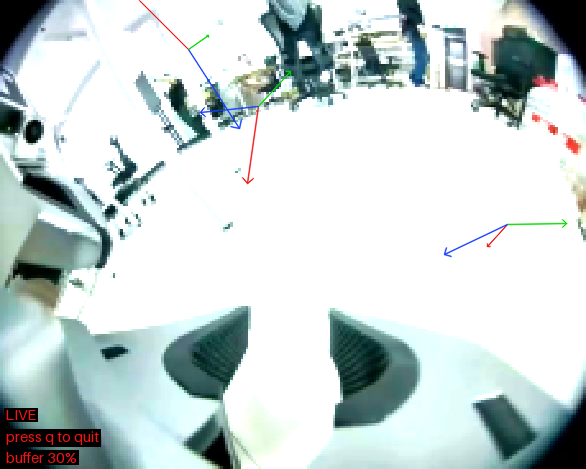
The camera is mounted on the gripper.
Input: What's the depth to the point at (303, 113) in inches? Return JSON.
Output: {"value_in": 43.7}
